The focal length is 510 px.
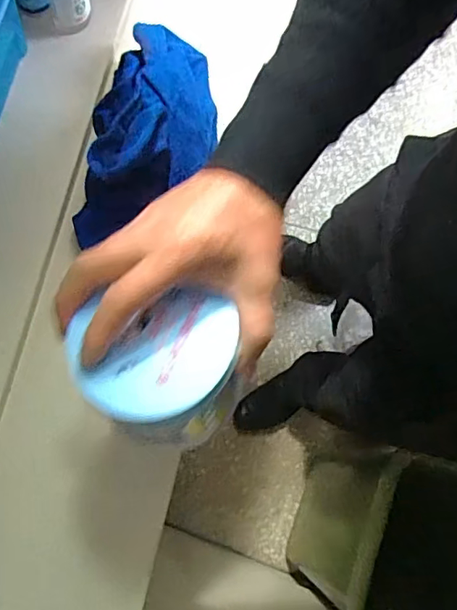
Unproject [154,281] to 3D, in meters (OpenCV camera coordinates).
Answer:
(-0.043, -0.013, 0.285)

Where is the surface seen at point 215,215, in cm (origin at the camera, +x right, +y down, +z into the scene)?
(-1.0, -5.0, 29.4)

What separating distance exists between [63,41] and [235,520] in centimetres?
107.7

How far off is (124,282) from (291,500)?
3.584ft

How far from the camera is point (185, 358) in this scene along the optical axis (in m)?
0.300

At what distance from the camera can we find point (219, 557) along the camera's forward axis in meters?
1.185

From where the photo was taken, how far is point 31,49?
49.6 cm

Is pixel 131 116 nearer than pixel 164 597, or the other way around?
pixel 131 116

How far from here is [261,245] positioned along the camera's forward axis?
30.6 centimetres

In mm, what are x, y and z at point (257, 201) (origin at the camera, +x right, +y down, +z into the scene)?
(14, -59, 305)

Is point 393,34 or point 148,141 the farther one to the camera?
point 148,141

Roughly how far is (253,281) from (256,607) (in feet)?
2.051

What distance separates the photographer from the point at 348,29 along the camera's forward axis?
1.062ft

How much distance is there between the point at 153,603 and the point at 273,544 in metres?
0.730

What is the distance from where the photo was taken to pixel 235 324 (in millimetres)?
306

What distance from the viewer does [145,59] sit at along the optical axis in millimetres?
472

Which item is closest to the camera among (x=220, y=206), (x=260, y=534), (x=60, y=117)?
(x=220, y=206)

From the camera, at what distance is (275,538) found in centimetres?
121.5

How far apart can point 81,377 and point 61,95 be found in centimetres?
34.4

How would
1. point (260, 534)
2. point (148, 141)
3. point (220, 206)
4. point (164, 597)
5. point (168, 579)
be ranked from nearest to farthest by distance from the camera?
point (220, 206)
point (148, 141)
point (164, 597)
point (168, 579)
point (260, 534)

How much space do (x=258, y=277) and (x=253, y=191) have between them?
1.94 inches

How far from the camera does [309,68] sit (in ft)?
1.074

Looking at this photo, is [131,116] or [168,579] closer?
[131,116]
